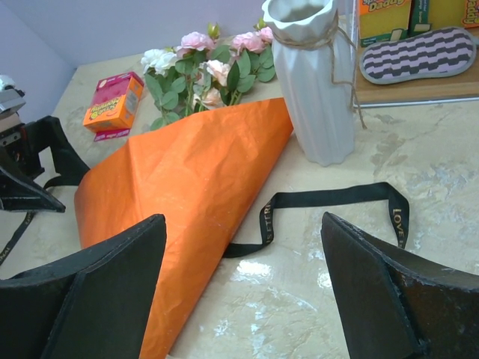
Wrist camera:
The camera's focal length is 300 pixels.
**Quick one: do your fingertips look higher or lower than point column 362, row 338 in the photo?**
higher

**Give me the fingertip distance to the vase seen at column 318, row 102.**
9 inches

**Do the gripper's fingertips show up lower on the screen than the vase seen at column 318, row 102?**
yes

